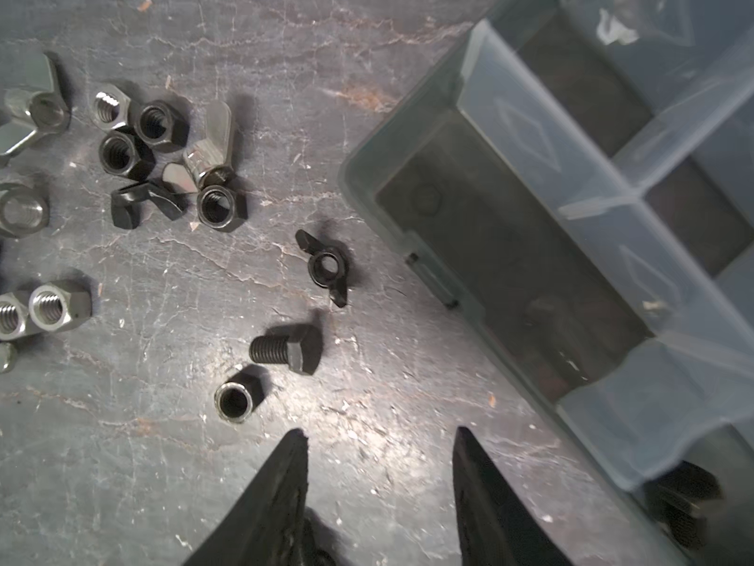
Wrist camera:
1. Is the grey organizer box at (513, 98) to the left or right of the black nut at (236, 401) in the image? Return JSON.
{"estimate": "right"}
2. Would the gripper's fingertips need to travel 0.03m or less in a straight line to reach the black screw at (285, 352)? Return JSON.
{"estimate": false}
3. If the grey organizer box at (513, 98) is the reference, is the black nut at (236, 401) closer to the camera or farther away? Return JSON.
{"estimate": "farther"}
